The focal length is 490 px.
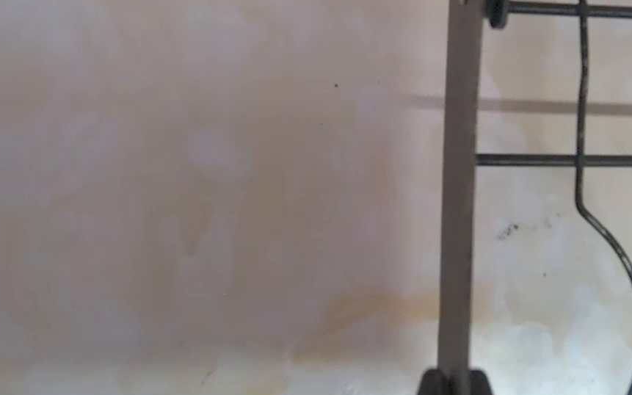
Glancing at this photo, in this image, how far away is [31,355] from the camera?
16.6 cm

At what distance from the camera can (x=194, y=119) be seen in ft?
0.506

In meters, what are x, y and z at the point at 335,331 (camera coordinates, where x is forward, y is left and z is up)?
(0.153, -0.007, -0.035)

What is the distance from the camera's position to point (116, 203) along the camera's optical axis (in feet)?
0.522

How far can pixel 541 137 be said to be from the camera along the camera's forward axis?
139 mm

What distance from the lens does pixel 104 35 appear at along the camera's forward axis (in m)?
0.156

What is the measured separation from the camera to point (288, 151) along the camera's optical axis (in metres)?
0.151

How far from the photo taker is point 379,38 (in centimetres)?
14.4

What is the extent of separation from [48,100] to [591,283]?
0.539 feet

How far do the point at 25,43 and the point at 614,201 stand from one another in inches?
6.92

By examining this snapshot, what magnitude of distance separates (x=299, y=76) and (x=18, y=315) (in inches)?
3.76

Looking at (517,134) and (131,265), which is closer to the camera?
(517,134)

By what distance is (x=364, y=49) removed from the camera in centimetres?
14.5

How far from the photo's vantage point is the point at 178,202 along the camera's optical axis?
0.514 feet

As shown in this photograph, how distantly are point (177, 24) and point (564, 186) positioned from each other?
123 mm

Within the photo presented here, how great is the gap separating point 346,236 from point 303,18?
62 millimetres

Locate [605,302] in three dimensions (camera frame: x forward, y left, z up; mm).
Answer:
(140, -88, -31)

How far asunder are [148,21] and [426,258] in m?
0.103

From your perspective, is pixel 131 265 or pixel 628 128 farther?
pixel 131 265

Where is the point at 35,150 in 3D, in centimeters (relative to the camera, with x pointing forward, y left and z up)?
(16.1, 7.3, 1.4)

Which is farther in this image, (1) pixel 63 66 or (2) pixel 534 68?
(1) pixel 63 66
